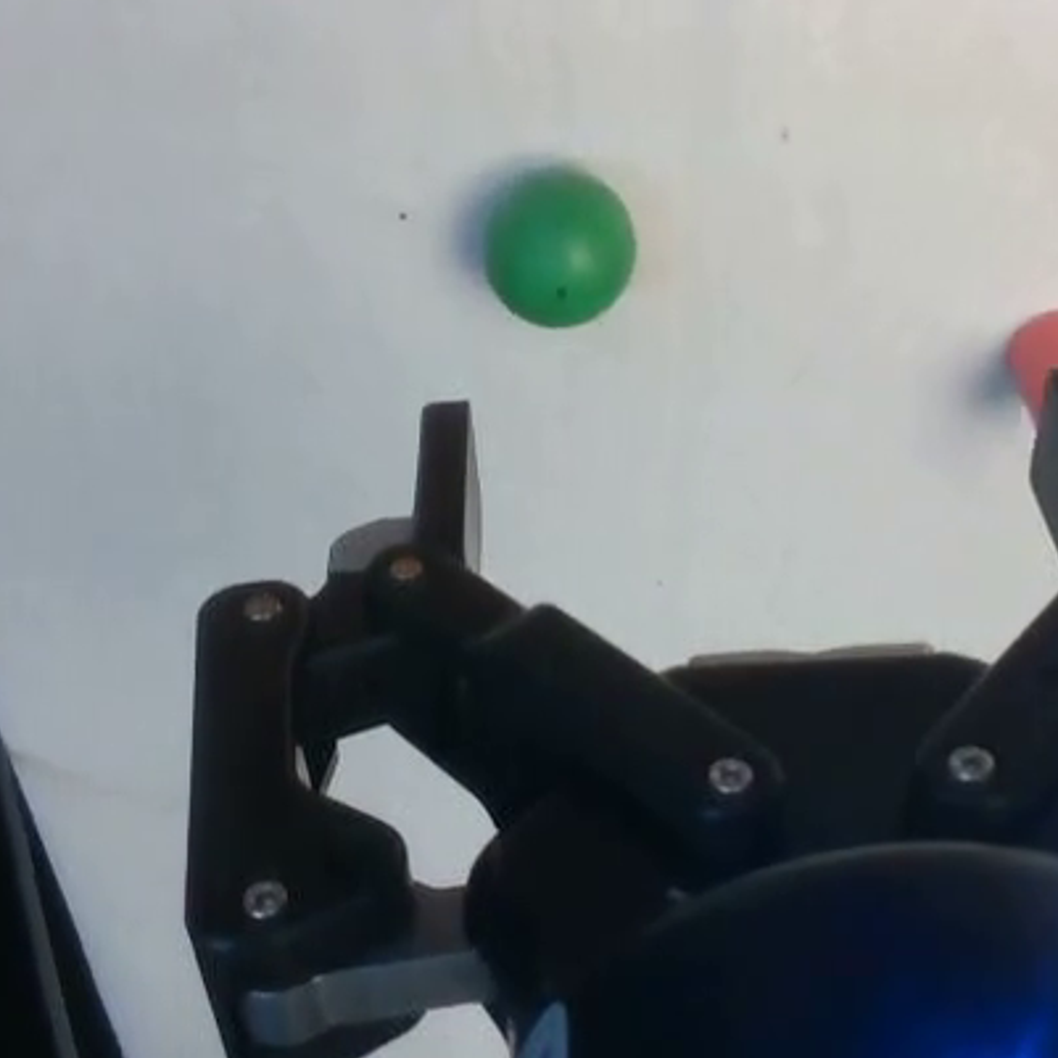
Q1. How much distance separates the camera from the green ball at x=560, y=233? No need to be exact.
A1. 44 centimeters

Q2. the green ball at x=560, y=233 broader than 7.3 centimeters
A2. no

